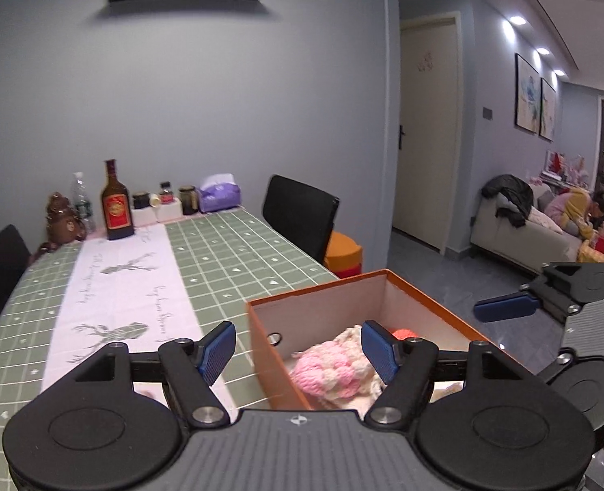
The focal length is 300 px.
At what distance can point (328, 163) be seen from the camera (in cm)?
136.2

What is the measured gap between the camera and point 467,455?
4.1 centimetres

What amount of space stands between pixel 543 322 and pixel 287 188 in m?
1.92

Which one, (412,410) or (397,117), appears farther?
(397,117)

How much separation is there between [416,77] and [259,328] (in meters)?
2.83

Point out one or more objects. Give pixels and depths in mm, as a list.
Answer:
- orange stool (344, 251): 1181 mm
- brown bottle (116, 207): 807 mm
- purple tissue pack (220, 195): 1061 mm
- white runner (122, 284): 595 mm
- green checked cloth (232, 260): 718 mm

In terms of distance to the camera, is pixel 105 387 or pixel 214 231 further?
pixel 214 231

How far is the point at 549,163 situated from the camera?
296.8cm

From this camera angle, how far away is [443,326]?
1.113ft

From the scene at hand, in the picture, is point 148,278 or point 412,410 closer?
point 412,410

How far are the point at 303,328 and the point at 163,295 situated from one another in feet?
1.06

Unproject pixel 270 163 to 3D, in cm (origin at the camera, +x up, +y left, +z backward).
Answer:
(34.0, 12.7, -121.5)

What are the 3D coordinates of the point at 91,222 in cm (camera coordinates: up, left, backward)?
(8.8, 74.5, -88.8)

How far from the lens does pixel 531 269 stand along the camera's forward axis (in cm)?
189.8

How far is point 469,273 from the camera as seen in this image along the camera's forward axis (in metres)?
2.20

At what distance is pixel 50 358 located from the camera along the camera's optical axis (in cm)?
35.4

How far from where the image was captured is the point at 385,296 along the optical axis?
0.45m

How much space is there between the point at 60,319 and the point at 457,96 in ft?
8.93
